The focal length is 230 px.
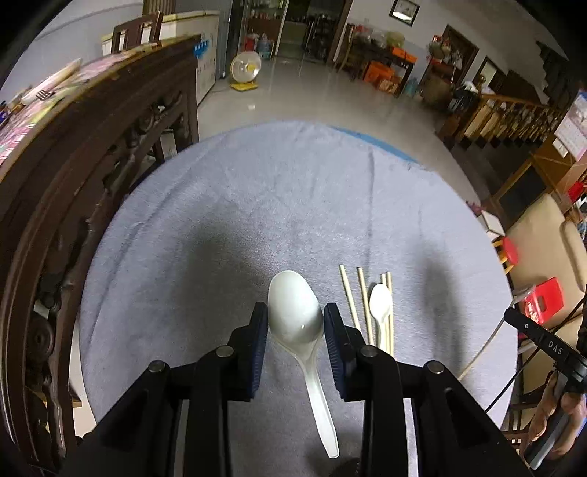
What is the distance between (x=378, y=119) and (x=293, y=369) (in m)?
2.605

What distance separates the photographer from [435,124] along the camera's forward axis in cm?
266.5

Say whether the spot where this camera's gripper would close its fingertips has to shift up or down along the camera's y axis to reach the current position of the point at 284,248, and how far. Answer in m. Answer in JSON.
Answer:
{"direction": "up", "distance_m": 0.040}

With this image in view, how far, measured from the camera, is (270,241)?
11.91 inches

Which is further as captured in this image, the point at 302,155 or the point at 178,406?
the point at 302,155

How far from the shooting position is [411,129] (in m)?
2.166

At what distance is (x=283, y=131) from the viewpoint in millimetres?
443

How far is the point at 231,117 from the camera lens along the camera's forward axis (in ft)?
4.965

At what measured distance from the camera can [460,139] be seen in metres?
2.065

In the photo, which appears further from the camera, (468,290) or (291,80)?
(291,80)

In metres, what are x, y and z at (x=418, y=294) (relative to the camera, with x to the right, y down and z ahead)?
(0.197, 0.066, 0.309)

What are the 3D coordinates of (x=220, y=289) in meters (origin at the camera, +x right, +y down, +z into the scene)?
(-0.086, 0.045, 0.258)

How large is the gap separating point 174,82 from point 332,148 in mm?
424

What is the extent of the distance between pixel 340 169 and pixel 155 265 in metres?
0.360

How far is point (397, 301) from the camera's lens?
29.6cm

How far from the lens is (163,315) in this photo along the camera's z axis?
0.744 feet

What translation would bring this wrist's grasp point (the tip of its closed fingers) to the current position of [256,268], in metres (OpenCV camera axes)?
(-0.045, -0.014, 0.149)

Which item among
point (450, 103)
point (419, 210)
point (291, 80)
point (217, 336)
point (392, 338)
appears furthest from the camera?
point (450, 103)

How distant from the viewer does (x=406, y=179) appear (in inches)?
17.78

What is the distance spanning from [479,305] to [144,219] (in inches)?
24.19

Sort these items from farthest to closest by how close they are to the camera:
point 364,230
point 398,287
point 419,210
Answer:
point 419,210, point 364,230, point 398,287

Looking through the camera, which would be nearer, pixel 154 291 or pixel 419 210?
pixel 154 291

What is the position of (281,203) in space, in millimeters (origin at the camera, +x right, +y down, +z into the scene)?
(-18, -75, 339)

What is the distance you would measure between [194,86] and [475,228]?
2.907ft

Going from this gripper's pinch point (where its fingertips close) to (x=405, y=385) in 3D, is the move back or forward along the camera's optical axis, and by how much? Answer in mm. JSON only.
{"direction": "back", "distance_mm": 67}

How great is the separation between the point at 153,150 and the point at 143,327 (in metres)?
1.129

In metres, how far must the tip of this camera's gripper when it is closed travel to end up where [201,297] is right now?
0.161
